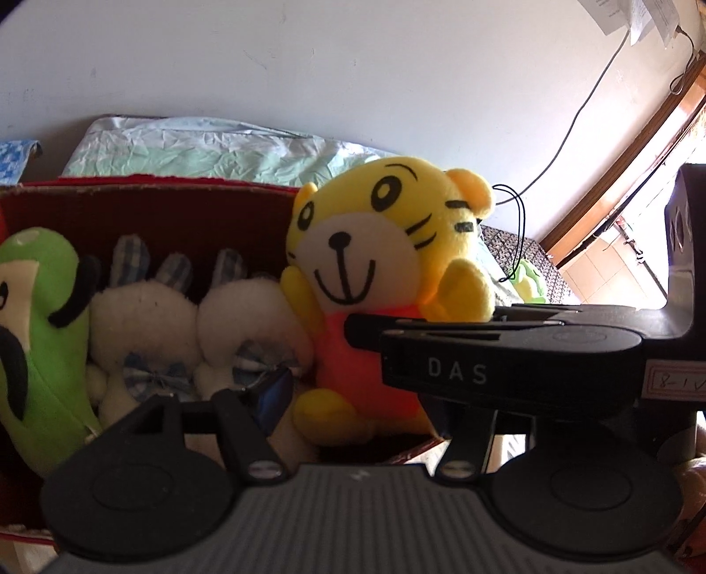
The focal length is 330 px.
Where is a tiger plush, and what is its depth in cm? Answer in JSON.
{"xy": [386, 239], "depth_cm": 16.1}
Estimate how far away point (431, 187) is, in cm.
16.1
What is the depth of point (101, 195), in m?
0.147
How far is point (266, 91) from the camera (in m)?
0.490
